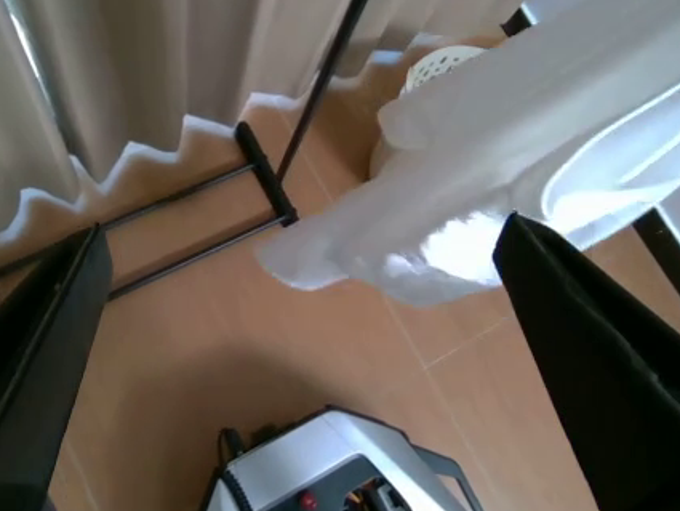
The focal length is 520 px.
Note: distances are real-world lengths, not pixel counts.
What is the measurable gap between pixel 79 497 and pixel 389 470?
65.3cm

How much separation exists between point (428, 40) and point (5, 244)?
1330 millimetres

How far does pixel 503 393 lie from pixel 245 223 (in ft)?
2.579

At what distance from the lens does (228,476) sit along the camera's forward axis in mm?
889

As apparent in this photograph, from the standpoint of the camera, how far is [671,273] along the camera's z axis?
1.645 metres

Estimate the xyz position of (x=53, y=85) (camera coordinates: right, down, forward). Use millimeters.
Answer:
(-485, -289, 831)

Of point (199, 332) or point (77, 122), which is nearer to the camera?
point (77, 122)

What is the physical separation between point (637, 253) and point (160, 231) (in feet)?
4.534

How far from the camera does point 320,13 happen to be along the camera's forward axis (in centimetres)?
113.9

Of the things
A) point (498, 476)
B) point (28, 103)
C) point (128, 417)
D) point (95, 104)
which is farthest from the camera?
point (498, 476)

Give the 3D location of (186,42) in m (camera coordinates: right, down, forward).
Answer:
(-0.316, -0.438, 1.045)

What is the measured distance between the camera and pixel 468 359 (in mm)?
1395

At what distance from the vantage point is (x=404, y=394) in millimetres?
1315

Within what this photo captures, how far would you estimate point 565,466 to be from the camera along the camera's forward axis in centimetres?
137.4

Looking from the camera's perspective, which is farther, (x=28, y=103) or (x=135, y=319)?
(x=135, y=319)

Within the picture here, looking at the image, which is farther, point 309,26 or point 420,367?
point 420,367

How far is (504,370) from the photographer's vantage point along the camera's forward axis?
141.4 centimetres

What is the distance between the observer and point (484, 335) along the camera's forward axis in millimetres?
1429

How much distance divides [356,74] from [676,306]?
1139mm

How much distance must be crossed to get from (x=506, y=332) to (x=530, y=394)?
0.166 meters

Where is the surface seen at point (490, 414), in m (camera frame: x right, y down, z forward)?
(0.370, 0.398, 1.366)

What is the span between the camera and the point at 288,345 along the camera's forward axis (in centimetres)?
126.9

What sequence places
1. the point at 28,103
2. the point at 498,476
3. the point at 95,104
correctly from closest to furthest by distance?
the point at 28,103 → the point at 95,104 → the point at 498,476
